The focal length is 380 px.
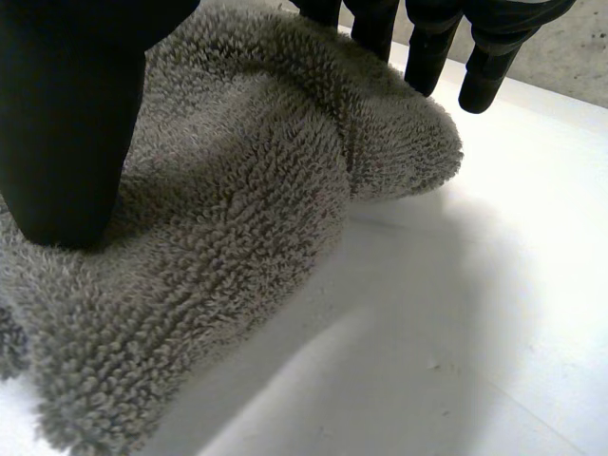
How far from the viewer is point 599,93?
0.495 m
